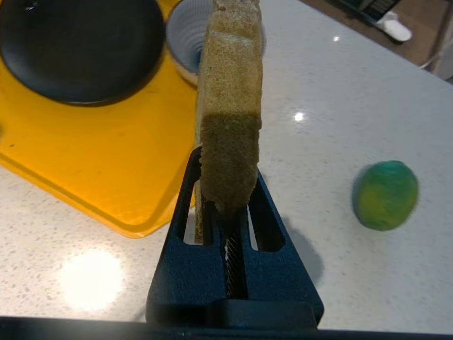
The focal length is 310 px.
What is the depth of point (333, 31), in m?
0.43
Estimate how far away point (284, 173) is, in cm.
38.4
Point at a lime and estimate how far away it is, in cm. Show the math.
Pixel: (385, 194)
Edge pixels: (385, 161), (385, 230)
Span in pixels = 230 - 161 = 69 px
Real span ≈ 7.9 cm
Distance = focal length · real span / span in pixels = 310 · 7.9 / 69 = 35.5 cm
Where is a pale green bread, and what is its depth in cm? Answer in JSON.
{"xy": [230, 108], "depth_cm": 7.9}
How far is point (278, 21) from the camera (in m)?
0.43
